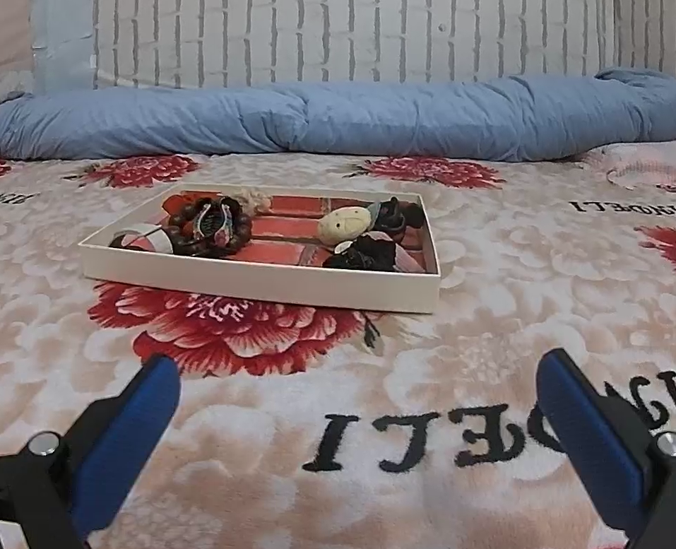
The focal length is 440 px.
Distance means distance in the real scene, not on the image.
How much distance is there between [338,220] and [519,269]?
18.5cm

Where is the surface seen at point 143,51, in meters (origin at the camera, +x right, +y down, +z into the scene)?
(-0.656, -0.717, 1.200)

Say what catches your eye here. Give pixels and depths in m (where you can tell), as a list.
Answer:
- brown bead bracelet [207,225]
- pink pillow [669,161]: 0.749 m

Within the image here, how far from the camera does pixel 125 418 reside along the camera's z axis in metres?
0.084

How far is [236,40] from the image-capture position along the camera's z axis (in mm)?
1194

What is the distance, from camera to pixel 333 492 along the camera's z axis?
0.618ft

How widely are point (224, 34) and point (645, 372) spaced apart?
54.01 inches

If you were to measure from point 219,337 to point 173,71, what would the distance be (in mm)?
1241

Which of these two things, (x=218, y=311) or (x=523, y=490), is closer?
(x=523, y=490)

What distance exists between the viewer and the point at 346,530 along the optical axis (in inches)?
6.57

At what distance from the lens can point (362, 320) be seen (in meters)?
0.343

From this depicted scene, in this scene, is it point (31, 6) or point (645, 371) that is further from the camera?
point (31, 6)

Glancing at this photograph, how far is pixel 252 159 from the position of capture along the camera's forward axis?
86.3 cm

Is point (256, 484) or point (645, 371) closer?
point (256, 484)

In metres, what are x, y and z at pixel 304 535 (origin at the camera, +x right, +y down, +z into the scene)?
(-0.015, 0.114, 0.164)

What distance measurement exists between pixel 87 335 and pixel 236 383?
0.436 ft

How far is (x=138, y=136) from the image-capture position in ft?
2.926

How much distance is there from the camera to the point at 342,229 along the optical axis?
1.378 feet
